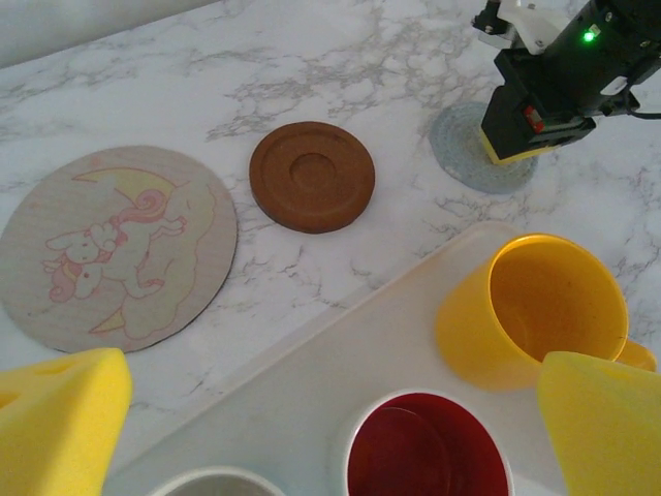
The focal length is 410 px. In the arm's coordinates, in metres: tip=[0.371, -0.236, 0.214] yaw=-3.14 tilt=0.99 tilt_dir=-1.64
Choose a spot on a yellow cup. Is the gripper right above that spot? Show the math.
Yellow cup: pixel (537, 310)
Going straight down, the gripper lands at: (303, 421)
Error right in the picture ≈ 0.163 m
Error up in the picture ≈ 0.074 m
Picture right, in the arm's axes = (cos(yaw), sin(yaw)) = (cos(-3.14), sin(-3.14)) = (-1.000, -0.002)
Picture up, in the arm's axes = (-sin(yaw), cos(yaw)) = (0.002, -1.000)
Move = error right · picture right + error up · picture up = 0.163 · (-1.000, -0.002) + 0.074 · (0.002, -1.000) = (-0.163, -0.074) m
New position = tip + move = (0.371, -0.236) + (-0.163, -0.074) = (0.208, -0.310) m
Length of the move = √((-0.163)² + (-0.074)²) = 0.179 m
Lined up (within 0.02 m)? 0.179 ≥ 0.02, so no
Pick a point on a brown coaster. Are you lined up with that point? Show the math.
Brown coaster: pixel (312, 176)
Going straight down, the gripper lands at: (303, 421)
Error right in the picture ≈ -0.001 m
Error up in the picture ≈ 0.195 m
Picture right, in the arm's axes = (cos(yaw), sin(yaw)) = (cos(-3.14), sin(-3.14)) = (-1.000, -0.002)
Picture up, in the arm's axes = (-sin(yaw), cos(yaw)) = (0.002, -1.000)
Move = error right · picture right + error up · picture up = -0.001 · (-1.000, -0.002) + 0.195 · (0.002, -1.000) = (0.001, -0.195) m
New position = tip + move = (0.371, -0.236) + (0.001, -0.195) = (0.372, -0.431) m
Length of the move = √(0.001² + (-0.195)²) = 0.195 m
Lined up (within 0.02 m)? 0.195 ≥ 0.02, so no
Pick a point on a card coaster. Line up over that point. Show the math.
Card coaster: pixel (119, 248)
Going straight down, the gripper lands at: (303, 421)
Error right in the picture ≈ -0.149 m
Error up in the picture ≈ 0.120 m
Picture right, in the arm's axes = (cos(yaw), sin(yaw)) = (cos(-3.14), sin(-3.14)) = (-1.000, -0.002)
Picture up, in the arm's axes = (-sin(yaw), cos(yaw)) = (0.002, -1.000)
Move = error right · picture right + error up · picture up = -0.149 · (-1.000, -0.002) + 0.120 · (0.002, -1.000) = (0.149, -0.120) m
New position = tip + move = (0.371, -0.236) + (0.149, -0.120) = (0.520, -0.356) m
Length of the move = √(0.149² + (-0.120)²) = 0.191 m
Lined up before moving (within 0.02 m)? 0.191 ≥ 0.02, so no
